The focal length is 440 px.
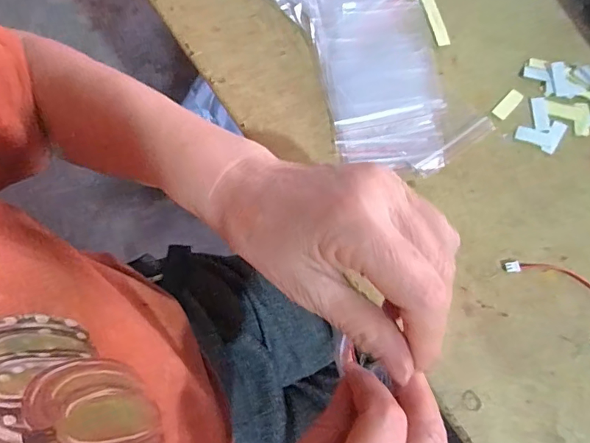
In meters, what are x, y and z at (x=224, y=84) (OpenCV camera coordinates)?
(-0.057, -0.110, 0.356)

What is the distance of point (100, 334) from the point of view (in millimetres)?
270

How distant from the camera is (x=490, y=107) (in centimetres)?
34.4

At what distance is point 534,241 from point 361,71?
183 mm

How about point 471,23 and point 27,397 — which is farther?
point 471,23

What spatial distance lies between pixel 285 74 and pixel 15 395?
0.923ft

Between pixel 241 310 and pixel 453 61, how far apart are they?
304mm

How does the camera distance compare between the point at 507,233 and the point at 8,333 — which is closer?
the point at 8,333

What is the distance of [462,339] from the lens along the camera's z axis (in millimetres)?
298

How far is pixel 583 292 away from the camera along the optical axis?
11.96 inches

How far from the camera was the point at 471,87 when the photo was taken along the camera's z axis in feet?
1.153

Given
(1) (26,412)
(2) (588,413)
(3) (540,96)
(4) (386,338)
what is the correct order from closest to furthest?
(4) (386,338) → (1) (26,412) → (2) (588,413) → (3) (540,96)

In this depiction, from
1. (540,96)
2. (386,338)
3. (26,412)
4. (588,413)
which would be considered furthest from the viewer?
(540,96)

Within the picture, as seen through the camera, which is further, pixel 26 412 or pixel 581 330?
pixel 581 330

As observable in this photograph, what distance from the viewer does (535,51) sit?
35.4 cm

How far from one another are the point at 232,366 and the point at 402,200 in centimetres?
30.2

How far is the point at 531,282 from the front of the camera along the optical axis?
0.307 m

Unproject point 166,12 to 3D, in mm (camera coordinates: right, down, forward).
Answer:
(-111, -180, 381)

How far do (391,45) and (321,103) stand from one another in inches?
3.02

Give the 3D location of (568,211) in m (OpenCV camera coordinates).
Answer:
(0.198, -0.007, 0.320)

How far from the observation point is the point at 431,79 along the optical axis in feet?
1.161

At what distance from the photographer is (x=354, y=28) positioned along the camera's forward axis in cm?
36.3

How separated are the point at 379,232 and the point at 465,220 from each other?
17.4cm
